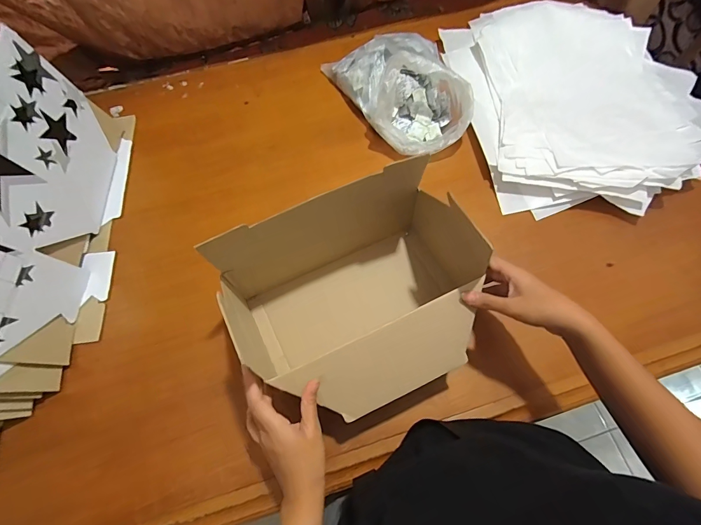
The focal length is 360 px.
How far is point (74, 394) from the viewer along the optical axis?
1.599ft

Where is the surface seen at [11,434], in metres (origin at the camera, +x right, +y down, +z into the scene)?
(-0.444, 0.225, 0.467)

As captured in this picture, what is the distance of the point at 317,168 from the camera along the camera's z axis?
0.633 metres

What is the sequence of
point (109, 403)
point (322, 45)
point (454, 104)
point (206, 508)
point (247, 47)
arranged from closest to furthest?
1. point (206, 508)
2. point (109, 403)
3. point (454, 104)
4. point (322, 45)
5. point (247, 47)

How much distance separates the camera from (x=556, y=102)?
1.952 ft

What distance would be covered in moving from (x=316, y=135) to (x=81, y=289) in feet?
1.485

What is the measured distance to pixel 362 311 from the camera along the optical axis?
50.8cm

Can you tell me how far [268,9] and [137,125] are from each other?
0.343m

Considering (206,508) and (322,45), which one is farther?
(322,45)

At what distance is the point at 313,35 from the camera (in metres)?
0.781

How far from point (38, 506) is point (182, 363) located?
220mm

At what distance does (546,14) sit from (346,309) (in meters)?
0.647

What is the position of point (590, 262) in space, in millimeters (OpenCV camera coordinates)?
(364, 0, 540)

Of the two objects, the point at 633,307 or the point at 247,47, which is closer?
the point at 633,307

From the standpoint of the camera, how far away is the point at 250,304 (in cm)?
52.1

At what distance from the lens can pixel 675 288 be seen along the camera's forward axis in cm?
52.2

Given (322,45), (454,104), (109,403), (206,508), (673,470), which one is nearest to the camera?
(673,470)

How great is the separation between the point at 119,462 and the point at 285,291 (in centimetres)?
30.2

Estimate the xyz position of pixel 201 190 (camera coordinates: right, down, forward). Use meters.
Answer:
(-0.254, -0.122, 0.610)

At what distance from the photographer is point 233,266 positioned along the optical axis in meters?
0.503

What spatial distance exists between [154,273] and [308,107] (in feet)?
1.320

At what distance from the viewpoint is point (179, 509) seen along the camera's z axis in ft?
1.418

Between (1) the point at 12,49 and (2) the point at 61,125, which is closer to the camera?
(1) the point at 12,49
